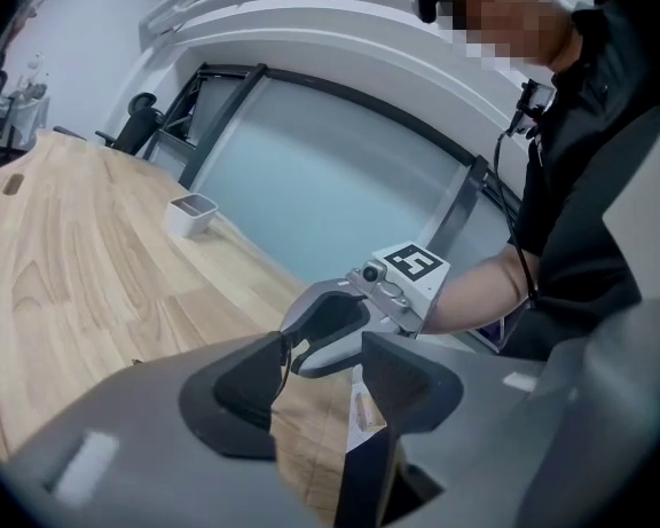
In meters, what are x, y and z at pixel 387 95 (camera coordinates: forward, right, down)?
(0.736, 0.362, -0.991)

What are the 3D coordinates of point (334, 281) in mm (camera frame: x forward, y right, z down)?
(215, 5, 21)

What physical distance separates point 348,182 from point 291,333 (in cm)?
100.0

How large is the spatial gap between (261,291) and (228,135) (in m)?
1.375

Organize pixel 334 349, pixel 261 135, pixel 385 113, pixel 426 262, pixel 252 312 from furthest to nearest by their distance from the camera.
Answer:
1. pixel 261 135
2. pixel 385 113
3. pixel 252 312
4. pixel 426 262
5. pixel 334 349

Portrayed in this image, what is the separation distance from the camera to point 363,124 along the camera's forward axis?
35.40 inches

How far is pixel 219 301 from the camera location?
27.6 centimetres

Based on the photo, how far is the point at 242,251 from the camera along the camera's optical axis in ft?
1.715

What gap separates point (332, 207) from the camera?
0.996 m

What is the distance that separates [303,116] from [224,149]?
661 mm

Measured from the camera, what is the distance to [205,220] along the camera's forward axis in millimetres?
410

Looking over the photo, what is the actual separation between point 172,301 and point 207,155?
4.737 feet

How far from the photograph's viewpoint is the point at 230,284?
0.341 metres

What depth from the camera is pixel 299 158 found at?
979mm

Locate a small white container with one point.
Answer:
(191, 214)

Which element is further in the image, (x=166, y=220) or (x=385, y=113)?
(x=385, y=113)

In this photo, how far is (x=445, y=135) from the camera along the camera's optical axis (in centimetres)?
78.9

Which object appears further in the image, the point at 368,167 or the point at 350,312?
the point at 368,167
